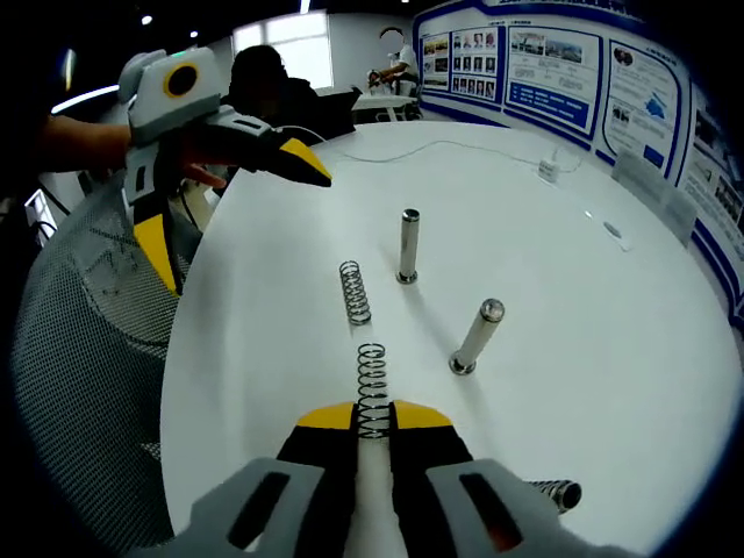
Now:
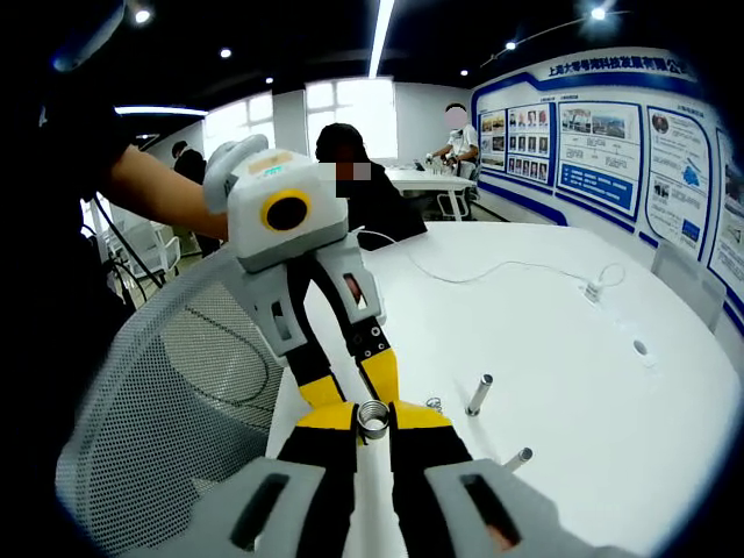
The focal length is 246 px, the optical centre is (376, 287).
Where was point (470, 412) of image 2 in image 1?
[403, 278]
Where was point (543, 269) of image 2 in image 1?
[487, 153]
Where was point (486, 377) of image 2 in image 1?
[409, 212]
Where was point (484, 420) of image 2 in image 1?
[425, 287]
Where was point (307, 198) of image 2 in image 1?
moved
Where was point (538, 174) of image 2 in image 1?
[485, 92]
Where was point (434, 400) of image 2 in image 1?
[349, 266]
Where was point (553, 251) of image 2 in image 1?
[499, 143]
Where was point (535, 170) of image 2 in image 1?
[481, 88]
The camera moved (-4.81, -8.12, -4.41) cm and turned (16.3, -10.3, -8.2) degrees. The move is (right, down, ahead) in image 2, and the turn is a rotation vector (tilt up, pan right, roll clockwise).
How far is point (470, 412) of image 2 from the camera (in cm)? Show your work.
In image 1: (403, 278)
Lens distortion: too large to triangulate
Depth by eye ≈ 22.3 cm
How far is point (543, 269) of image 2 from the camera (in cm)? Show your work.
In image 1: (487, 153)
Lens distortion: too large to triangulate
Depth by eye ≈ 49.8 cm
